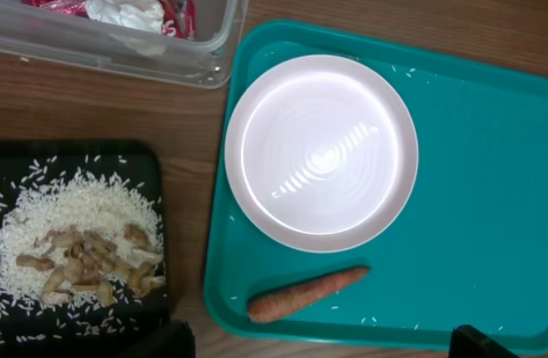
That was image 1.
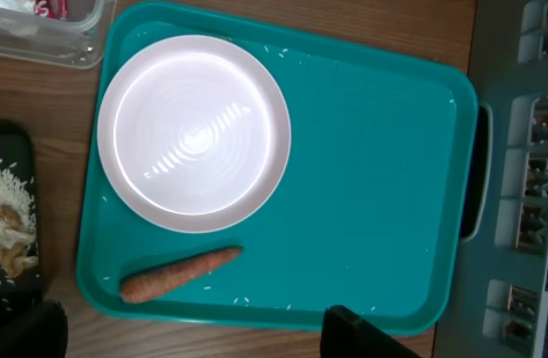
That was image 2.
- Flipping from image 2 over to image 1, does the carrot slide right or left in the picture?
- Right.
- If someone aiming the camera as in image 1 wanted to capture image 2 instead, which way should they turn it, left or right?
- Right.
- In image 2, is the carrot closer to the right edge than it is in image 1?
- No.
